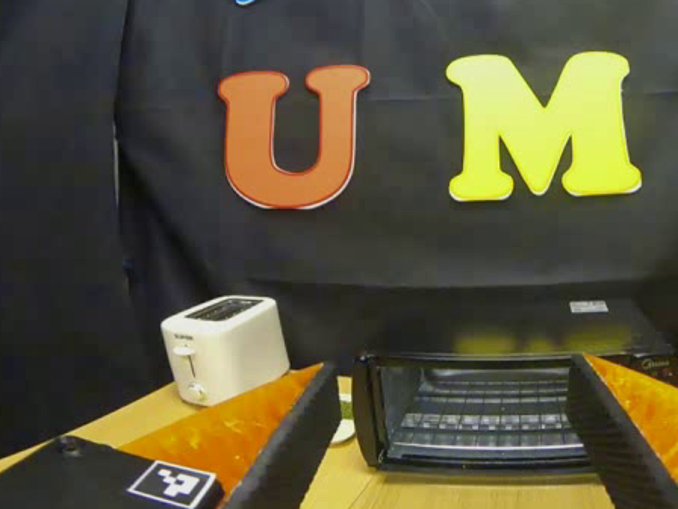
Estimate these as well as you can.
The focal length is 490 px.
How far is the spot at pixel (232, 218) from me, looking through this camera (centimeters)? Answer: Around 91.3 cm.
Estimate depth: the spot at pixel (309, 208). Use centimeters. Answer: About 86.8 cm from the camera.
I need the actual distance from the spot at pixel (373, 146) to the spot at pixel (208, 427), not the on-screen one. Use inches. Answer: About 29.8 in.
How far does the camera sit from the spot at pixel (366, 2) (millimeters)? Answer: Roughly 789 mm from the viewpoint.
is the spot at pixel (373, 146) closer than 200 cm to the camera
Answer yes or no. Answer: yes
